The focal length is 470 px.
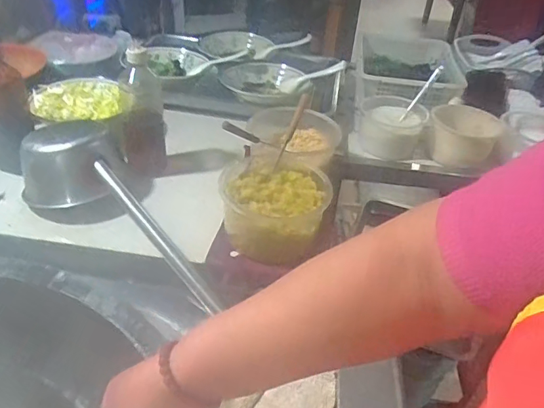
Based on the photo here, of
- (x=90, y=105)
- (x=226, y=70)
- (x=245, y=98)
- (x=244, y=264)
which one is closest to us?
(x=244, y=264)

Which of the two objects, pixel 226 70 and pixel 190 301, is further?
pixel 226 70

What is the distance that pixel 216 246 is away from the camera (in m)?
0.655

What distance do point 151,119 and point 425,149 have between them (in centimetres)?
51.6

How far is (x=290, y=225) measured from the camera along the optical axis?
60.6cm

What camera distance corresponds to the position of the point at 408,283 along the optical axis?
31.7cm

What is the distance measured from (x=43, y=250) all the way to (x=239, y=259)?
0.904 feet

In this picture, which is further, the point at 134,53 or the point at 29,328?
the point at 134,53

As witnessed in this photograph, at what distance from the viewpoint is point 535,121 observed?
1.003 meters

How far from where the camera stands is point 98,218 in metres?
0.680

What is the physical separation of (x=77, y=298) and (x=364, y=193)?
1.180 m

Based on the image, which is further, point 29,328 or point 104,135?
point 104,135

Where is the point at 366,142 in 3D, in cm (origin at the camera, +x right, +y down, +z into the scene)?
(18.9, -12.2, 93.5)

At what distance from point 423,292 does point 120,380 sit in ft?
0.839

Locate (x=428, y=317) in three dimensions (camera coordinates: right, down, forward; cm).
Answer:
(10.7, 7.8, 32.2)

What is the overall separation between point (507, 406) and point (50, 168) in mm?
631

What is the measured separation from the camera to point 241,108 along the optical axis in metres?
0.979

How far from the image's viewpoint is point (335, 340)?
341 mm

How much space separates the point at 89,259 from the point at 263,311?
1.309 ft

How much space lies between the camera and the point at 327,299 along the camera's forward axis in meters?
0.341

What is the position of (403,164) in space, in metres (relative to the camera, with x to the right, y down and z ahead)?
(0.253, -0.076, 0.902)

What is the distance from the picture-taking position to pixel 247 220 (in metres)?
0.603

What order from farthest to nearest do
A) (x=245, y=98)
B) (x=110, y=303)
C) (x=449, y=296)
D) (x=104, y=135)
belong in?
(x=245, y=98)
(x=104, y=135)
(x=110, y=303)
(x=449, y=296)
